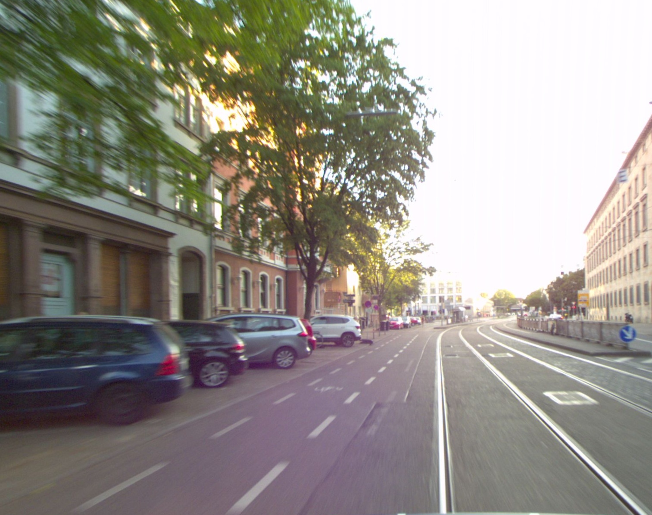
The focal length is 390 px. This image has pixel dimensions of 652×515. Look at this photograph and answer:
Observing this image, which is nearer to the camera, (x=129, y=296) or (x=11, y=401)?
(x=11, y=401)

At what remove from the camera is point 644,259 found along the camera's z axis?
37532 millimetres

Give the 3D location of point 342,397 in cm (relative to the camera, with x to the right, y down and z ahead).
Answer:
(38, 294, 797)

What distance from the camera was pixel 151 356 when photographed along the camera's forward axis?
6.30 meters

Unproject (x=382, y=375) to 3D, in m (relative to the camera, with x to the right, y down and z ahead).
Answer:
(1.64, 3.35, 10.67)

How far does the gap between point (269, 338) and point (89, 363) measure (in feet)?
19.6

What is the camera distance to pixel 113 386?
19.8 feet

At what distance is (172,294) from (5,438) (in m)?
11.1

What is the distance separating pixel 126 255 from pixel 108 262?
65cm

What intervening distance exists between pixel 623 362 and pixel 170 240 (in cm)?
1720

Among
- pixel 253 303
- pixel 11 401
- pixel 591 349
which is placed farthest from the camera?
pixel 253 303

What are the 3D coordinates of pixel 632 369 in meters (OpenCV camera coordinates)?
(8.63, 3.07, 9.31)

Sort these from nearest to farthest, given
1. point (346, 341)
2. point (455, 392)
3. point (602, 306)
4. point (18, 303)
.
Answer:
point (455, 392) < point (18, 303) < point (346, 341) < point (602, 306)

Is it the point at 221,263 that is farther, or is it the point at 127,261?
the point at 221,263

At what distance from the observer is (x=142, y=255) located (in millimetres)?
16292

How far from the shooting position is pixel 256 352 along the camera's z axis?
1159cm

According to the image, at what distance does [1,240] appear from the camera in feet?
38.6

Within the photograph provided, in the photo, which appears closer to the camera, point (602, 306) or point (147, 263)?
point (147, 263)

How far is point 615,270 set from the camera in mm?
52036

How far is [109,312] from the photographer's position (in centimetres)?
1453

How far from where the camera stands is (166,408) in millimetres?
6163

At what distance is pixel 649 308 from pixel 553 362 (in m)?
36.0

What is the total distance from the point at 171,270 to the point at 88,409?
1150 cm
